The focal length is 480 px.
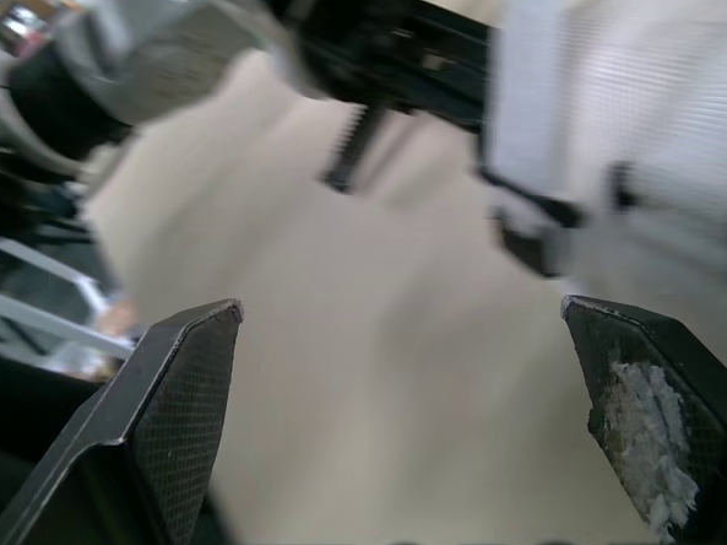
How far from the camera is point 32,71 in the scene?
0.22 metres

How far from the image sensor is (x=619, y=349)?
8.0 cm

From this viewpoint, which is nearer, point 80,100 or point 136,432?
point 136,432

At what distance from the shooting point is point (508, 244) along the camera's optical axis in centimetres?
13.3

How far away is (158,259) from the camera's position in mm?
306

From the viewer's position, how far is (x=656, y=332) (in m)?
0.07

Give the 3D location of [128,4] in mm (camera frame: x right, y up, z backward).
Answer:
(-102, 116, -206)

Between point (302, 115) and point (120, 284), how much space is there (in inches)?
6.47

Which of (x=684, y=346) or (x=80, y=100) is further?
(x=80, y=100)

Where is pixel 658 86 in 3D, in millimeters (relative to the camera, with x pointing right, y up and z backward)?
(55, 35, -88)

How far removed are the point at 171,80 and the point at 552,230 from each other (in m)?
0.20

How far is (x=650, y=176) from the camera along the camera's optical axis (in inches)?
3.34

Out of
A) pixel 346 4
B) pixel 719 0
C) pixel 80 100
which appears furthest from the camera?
pixel 80 100

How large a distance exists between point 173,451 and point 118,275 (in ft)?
0.97

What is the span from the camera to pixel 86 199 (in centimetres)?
42.3

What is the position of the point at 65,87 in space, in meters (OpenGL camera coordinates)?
(-0.136, 0.084, -0.218)

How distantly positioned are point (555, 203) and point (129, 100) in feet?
0.67

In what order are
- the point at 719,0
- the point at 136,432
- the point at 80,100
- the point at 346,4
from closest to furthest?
the point at 136,432 → the point at 719,0 → the point at 346,4 → the point at 80,100

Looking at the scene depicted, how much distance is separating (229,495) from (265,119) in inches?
8.82

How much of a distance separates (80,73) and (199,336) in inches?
7.61

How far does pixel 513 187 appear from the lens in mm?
112

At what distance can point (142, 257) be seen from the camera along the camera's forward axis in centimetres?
31.9
